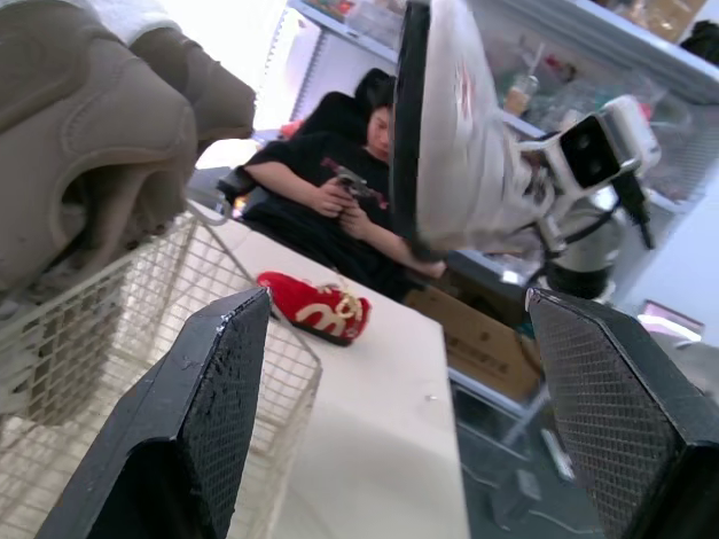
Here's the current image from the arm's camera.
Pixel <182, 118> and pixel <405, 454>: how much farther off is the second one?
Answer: The range offset of pixel <405, 454> beyond pixel <182, 118> is 0.319 m.
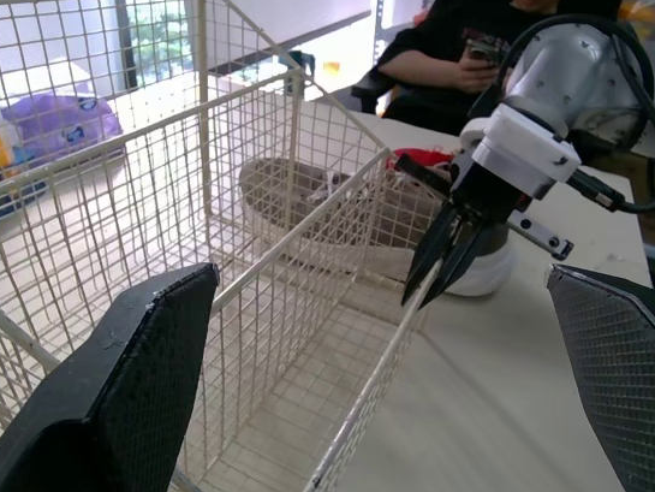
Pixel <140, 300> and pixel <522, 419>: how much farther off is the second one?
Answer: The range offset of pixel <522, 419> beyond pixel <140, 300> is 0.251 m.
